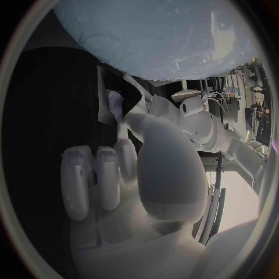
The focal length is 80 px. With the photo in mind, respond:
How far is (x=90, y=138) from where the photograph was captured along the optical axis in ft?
1.589

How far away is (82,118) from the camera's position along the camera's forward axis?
0.429 metres

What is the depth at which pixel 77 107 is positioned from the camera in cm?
39.8

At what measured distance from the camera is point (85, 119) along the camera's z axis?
450mm

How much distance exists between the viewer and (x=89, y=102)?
46.8 cm

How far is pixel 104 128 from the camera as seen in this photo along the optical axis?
0.578 meters

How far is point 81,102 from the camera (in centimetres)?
41.9

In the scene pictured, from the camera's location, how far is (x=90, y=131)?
482 millimetres
